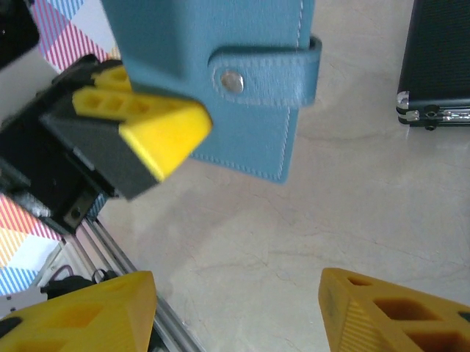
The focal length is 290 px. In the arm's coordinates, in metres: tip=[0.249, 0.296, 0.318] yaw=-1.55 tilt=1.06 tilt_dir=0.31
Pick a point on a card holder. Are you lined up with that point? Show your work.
Card holder: at (220, 81)
Where the gripper would land, going straight down: (358, 328)
Offset right in the picture ≈ 0.004 m
Offset up in the picture ≈ 0.076 m
Picture right, in the arm's axes = (cos(yaw), sin(yaw)) = (cos(-1.55), sin(-1.55)) = (0.021, -1.000)
Picture up, in the arm's axes = (-sin(yaw), cos(yaw)) = (1.000, 0.021)
Move = offset right · picture right + offset up · picture up = 0.004 · (0.021, -1.000) + 0.076 · (1.000, 0.021) = (0.076, -0.002) m
Target = tip + move = (0.249, 0.296) + (0.076, -0.002) = (0.325, 0.294) m
Distance to move = √(0.076² + (-0.002)²) = 0.076 m
Lined up (within 0.02 m)? 0.076 ≥ 0.02, so no
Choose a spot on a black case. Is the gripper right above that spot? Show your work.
Black case: at (440, 59)
Where the gripper would land, going straight down: (358, 328)
Offset right in the picture ≈ 0.162 m
Offset up in the picture ≈ 0.275 m
Picture right, in the arm's axes = (cos(yaw), sin(yaw)) = (cos(-1.55), sin(-1.55)) = (0.021, -1.000)
Picture up, in the arm's axes = (-sin(yaw), cos(yaw)) = (1.000, 0.021)
Move = offset right · picture right + offset up · picture up = 0.162 · (0.021, -1.000) + 0.275 · (1.000, 0.021) = (0.278, -0.156) m
Target = tip + move = (0.249, 0.296) + (0.278, -0.156) = (0.527, 0.140) m
Distance to move = √(0.278² + (-0.156)²) = 0.319 m
Lined up (within 0.02 m)? 0.319 ≥ 0.02, so no
